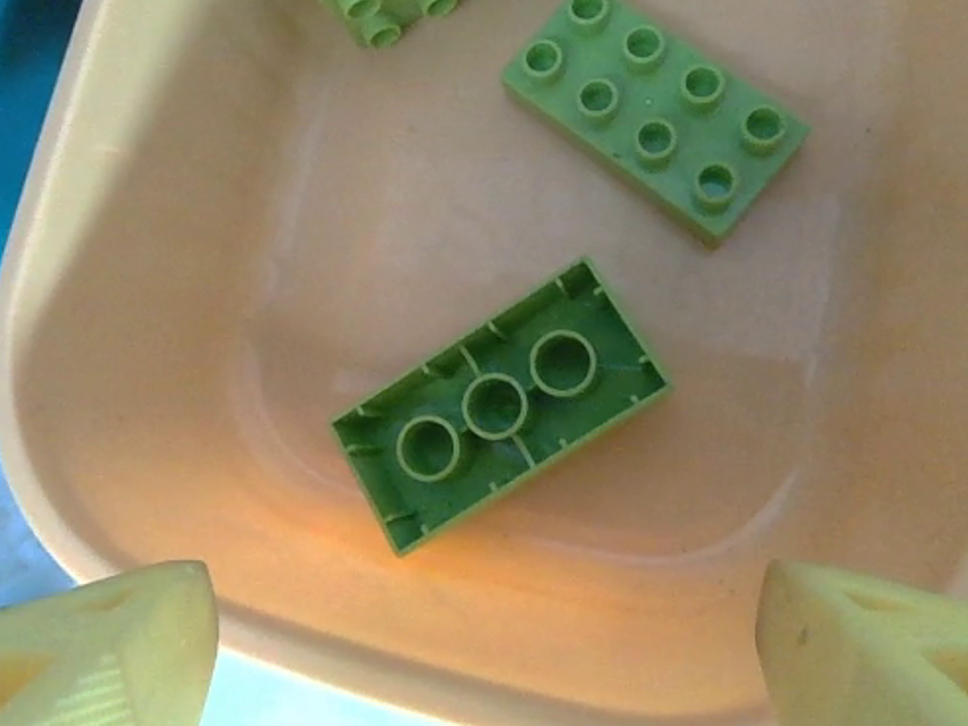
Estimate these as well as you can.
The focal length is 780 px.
- How far across, left or right, is the orange tray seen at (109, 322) from the jaws? Tell me briefly.
- Something like 74 mm left.
- In gripper-forward terms, how far away is the orange tray from the tips? Tell me briefly.
- 67 mm or so.
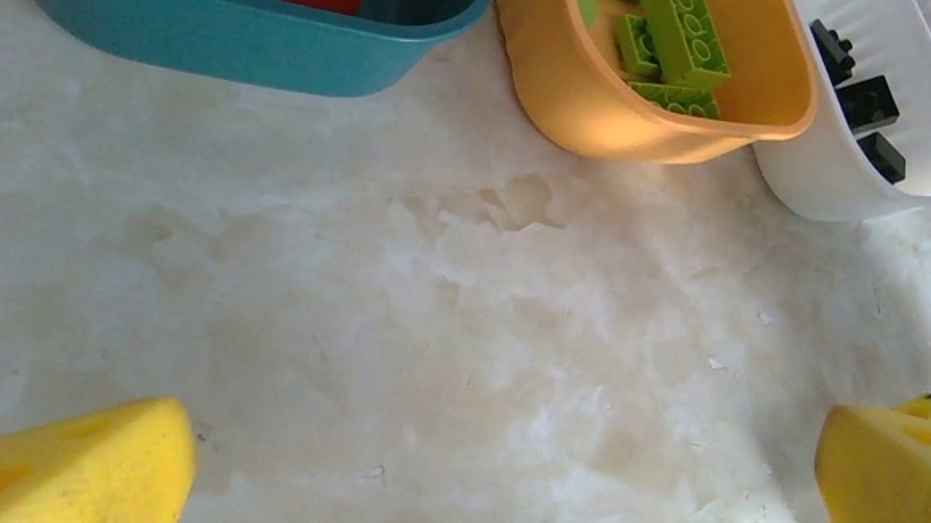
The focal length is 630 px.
- How far across, left or right, is the dark teal container seen at (241, 58) from the jaws? Tell me briefly.
- Something like 90 mm left.
- In gripper-forward terms, how far away is the white container seen at (829, 182) from the tips? Tell me briefly.
- 250 mm or so.
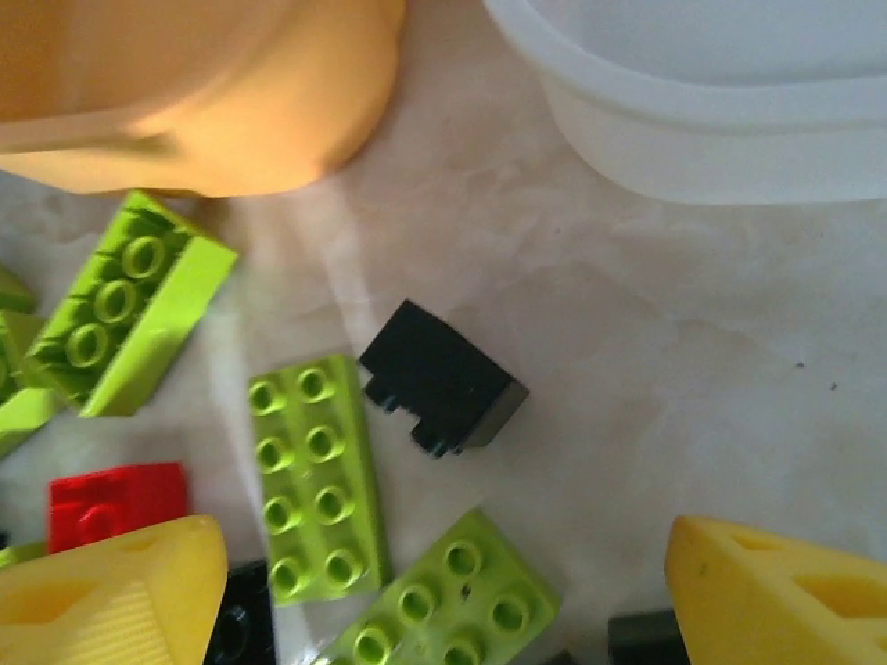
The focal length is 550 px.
- In gripper-forward terms, how far away is the lime brick seen at (444, 603) from the tips? Tell me briefly.
- 23 mm or so.
